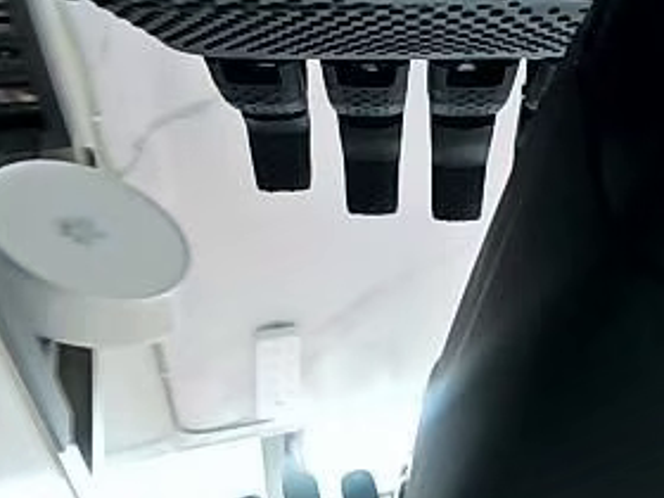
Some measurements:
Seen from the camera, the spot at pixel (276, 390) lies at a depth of 134.2 cm.
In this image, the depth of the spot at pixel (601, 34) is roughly 6.5 cm.
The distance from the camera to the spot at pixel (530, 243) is 7.5 cm.
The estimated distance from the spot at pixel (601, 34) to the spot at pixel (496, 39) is 2.8 cm.
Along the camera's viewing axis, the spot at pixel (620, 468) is 7.6 cm out.
